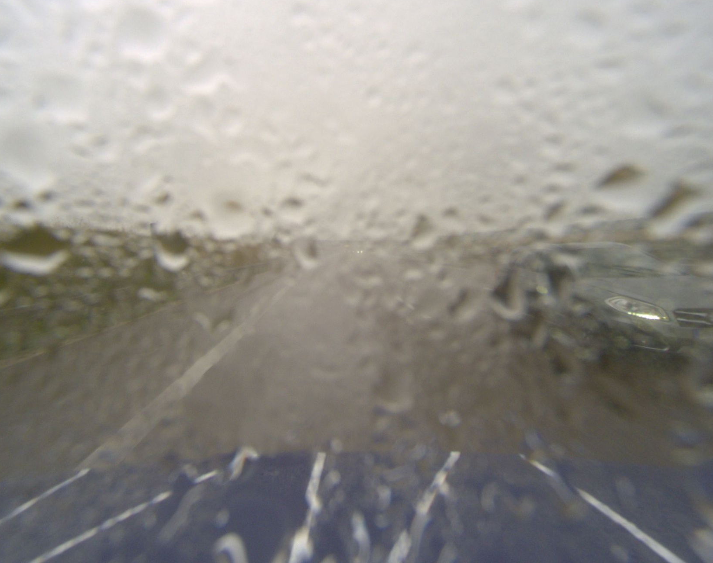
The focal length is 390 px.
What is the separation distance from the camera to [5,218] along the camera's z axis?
13795 mm

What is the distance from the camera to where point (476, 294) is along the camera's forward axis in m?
9.59

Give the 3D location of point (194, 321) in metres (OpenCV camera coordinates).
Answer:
(-4.04, 0.97, 9.46)

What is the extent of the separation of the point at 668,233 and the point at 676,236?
50.0 inches

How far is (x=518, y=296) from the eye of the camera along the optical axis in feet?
26.4

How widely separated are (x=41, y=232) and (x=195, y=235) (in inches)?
879

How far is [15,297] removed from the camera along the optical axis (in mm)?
10164

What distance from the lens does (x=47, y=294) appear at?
37.4ft

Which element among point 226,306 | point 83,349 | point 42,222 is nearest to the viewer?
point 83,349

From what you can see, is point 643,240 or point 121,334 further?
point 643,240

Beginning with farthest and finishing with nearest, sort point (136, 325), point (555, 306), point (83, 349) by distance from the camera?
point (136, 325), point (555, 306), point (83, 349)

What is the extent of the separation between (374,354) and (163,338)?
305 inches

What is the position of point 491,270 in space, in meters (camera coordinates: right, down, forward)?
(2.92, -0.27, 9.03)

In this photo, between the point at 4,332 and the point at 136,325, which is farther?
the point at 136,325

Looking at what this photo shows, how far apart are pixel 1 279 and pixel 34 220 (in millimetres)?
6765

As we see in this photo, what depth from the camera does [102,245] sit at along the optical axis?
731 inches

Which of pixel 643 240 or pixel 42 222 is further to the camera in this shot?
pixel 643 240

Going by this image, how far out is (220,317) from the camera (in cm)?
1003

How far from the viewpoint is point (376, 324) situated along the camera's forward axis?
3.63ft

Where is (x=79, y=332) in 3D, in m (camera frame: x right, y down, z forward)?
(-6.28, 1.13, 8.45)

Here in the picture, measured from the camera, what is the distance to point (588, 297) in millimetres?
7584

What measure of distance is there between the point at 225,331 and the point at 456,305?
602 centimetres

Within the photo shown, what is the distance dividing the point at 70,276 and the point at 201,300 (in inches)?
189
